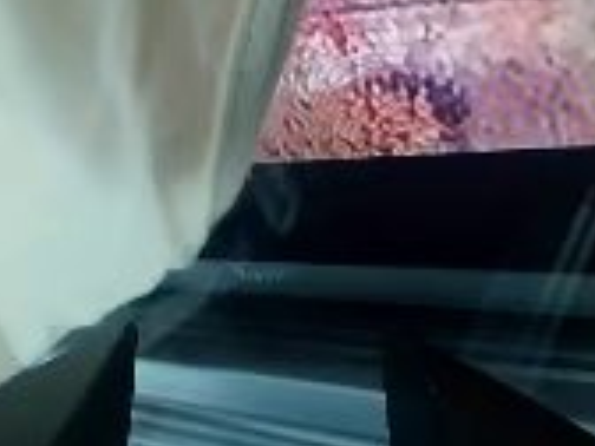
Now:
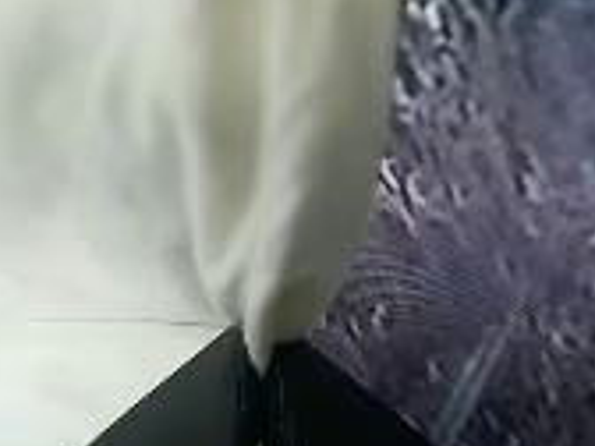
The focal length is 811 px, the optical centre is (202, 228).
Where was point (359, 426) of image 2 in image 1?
on the gripper
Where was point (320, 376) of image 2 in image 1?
on the gripper
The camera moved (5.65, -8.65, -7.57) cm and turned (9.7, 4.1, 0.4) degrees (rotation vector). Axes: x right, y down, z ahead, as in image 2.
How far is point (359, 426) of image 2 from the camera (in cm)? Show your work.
In image 1: it moves with the camera, so can't triangulate
Depth by eye ≈ 11.6 cm
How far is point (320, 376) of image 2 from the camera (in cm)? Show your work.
In image 1: it moves with the camera, so can't triangulate
Depth by eye ≈ 13.6 cm
